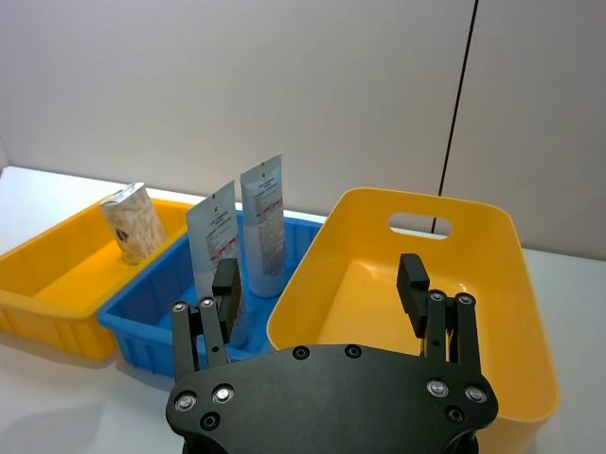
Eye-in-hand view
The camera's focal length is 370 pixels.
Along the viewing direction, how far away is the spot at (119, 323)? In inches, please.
13.2 in
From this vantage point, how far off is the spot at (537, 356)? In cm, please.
27.6 cm
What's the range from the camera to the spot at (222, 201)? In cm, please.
33.3 cm
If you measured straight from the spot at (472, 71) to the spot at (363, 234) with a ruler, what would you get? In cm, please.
26.7 cm
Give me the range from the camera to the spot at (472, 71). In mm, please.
503 mm
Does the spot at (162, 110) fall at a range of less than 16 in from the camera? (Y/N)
N
